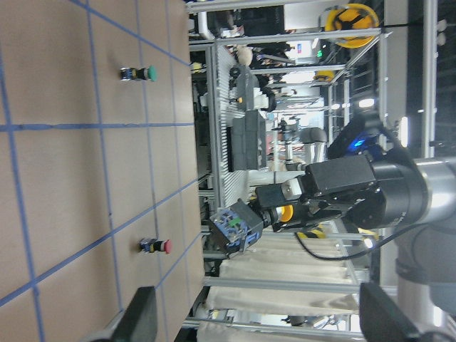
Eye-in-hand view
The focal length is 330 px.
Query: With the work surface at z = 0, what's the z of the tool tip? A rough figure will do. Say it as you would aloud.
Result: Three hundred twenty-seven millimetres
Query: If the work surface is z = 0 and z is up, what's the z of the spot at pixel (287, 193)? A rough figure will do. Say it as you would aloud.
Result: Three hundred one millimetres
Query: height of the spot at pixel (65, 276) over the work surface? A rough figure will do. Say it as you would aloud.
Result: Zero millimetres
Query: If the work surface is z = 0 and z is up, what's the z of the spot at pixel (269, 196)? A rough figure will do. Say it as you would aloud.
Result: Two hundred eighty millimetres
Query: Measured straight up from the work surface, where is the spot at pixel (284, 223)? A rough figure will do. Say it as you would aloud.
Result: Two hundred ninety-six millimetres
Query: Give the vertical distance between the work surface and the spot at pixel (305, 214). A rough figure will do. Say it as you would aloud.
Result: Three hundred twenty millimetres
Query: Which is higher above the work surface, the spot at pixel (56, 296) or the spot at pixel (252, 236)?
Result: The spot at pixel (252, 236)
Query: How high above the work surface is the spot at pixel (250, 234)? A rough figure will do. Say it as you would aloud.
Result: Two hundred sixty-four millimetres
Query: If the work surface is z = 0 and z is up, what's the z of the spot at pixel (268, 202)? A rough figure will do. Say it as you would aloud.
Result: Two hundred eighty millimetres
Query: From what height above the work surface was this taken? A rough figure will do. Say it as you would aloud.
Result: Three hundred sixty-nine millimetres
